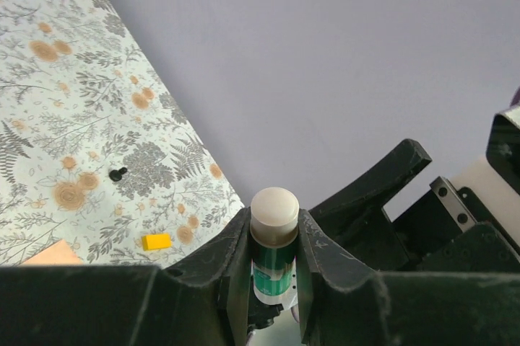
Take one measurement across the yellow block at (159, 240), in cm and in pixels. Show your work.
Physical span ≈ 4.9 cm
Endpoints: (142, 243), (170, 239)
Span in the image = √((170 − 142)² + (243 − 239)²) = 28 px
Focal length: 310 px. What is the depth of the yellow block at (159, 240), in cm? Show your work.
Distance = focal length × physical span / span in the image = 310 × 4.9 / 28 = 54.2 cm
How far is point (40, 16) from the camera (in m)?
0.547
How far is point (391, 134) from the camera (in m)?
0.701
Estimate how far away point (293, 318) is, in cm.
80.2
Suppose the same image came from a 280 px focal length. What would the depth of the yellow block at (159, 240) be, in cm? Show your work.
Distance = focal length × physical span / span in the image = 280 × 4.9 / 28 = 49.0 cm
